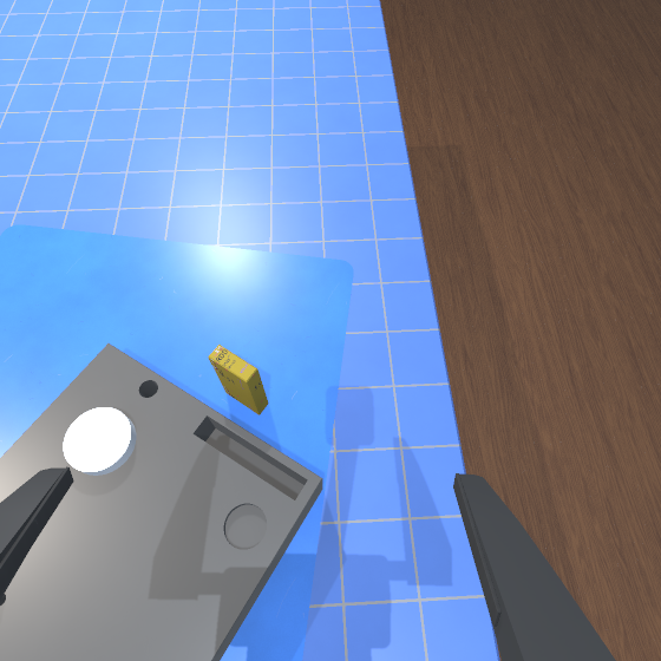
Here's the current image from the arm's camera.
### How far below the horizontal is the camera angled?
61°.

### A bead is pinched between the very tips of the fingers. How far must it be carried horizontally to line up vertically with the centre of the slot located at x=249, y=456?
66 millimetres.

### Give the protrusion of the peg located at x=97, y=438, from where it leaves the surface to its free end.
10 millimetres.

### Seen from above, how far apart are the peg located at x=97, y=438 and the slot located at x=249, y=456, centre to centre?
104 millimetres.

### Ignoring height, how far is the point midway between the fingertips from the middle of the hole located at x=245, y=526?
36 millimetres.

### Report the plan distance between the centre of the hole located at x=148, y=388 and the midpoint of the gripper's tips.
156 millimetres.

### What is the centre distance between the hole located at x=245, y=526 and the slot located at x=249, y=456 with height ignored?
45 millimetres.

